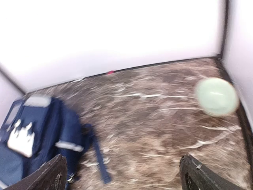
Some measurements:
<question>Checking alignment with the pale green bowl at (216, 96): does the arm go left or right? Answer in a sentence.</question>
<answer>I'd say right.</answer>
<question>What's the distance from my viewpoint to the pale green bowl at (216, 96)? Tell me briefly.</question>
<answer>Maybe 12.6in.</answer>
